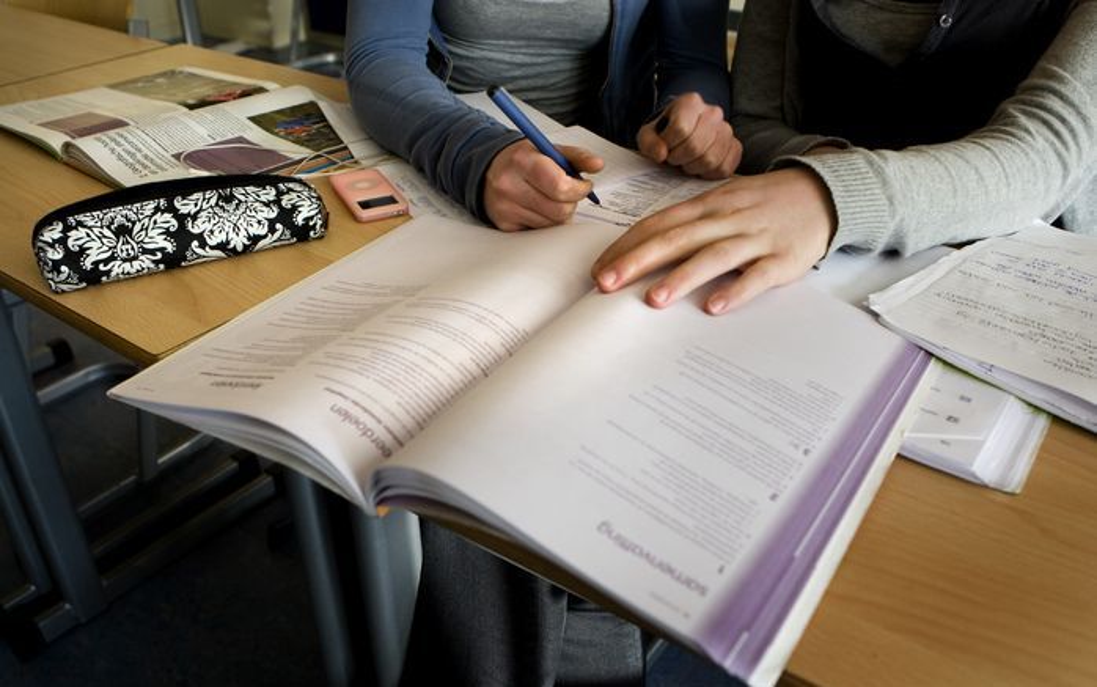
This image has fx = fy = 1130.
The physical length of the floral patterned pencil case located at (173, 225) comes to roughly 19.9 cm.
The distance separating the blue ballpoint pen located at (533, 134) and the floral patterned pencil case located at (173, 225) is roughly 25.9 cm.
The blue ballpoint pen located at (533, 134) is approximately 1.1 cm in width.
